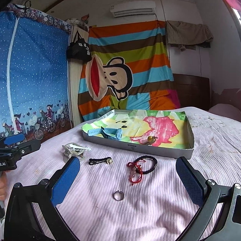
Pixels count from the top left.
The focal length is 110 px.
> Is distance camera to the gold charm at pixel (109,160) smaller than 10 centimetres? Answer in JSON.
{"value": false}
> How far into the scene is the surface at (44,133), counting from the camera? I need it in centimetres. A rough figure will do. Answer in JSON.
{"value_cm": 86}
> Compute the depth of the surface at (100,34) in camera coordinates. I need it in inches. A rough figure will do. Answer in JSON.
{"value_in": 57}
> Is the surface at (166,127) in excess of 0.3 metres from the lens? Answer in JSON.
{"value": true}
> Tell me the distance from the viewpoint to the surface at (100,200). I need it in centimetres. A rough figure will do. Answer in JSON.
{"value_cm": 16}
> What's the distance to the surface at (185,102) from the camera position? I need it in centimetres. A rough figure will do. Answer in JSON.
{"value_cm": 147}
